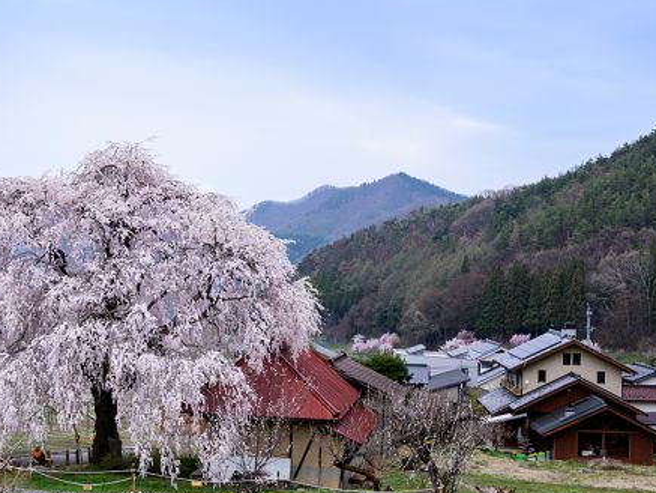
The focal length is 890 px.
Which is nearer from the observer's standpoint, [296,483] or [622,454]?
[296,483]

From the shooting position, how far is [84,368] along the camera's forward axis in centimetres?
2249

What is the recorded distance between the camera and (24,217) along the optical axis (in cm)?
2327

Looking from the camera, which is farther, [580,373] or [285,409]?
[580,373]

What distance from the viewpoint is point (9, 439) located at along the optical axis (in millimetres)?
21416

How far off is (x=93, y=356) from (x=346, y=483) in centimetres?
846

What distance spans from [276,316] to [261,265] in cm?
170

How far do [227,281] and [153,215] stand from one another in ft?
9.17

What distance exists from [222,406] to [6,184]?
8429 millimetres

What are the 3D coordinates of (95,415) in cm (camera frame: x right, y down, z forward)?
(-676, 491, 2566)

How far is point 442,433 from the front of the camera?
24.0 metres

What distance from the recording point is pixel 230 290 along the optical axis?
81.4ft

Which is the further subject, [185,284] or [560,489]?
[560,489]

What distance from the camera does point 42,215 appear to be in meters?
23.7

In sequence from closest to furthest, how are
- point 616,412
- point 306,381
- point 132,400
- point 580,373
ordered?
point 132,400 < point 306,381 < point 616,412 < point 580,373

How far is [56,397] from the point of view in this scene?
21396mm

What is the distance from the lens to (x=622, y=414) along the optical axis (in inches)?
1617

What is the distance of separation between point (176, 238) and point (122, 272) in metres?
2.10

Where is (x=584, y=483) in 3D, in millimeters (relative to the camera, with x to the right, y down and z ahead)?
(9432, 8707, 33318)

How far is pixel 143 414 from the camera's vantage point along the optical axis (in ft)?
71.0

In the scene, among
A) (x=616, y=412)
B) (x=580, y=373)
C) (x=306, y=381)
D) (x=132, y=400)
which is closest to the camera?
(x=132, y=400)

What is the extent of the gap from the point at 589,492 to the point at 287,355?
1129 cm

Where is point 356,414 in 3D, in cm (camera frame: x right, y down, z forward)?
(102, 603, 3222)
